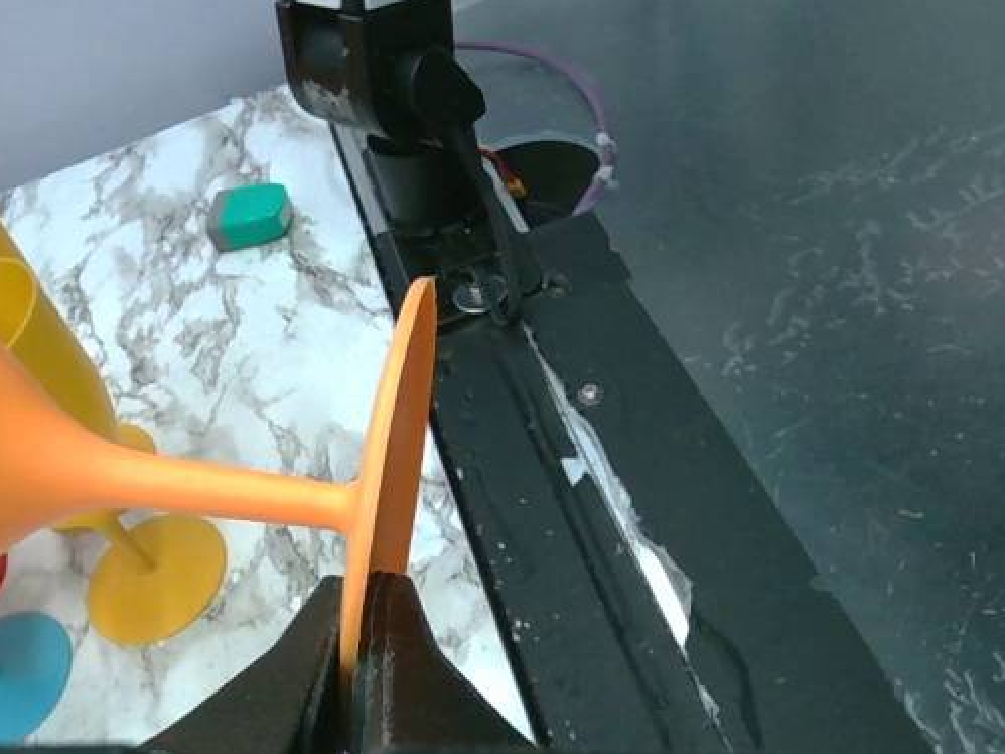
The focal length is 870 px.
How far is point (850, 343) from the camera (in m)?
0.406
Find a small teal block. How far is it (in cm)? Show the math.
Location: (252, 216)
Opposite edges: (207, 223), (289, 210)
Apparent size = √((289 − 207)² + (223 − 210)²) = 83 px
Real size ≈ 5.6 cm
Depth = focal length × real size ÷ apparent size = 870 × 5.6 ÷ 83 = 58.7 cm
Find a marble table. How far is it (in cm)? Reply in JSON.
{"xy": [228, 396], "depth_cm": 49.9}
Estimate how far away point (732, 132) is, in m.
0.522
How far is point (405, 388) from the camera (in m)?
0.144
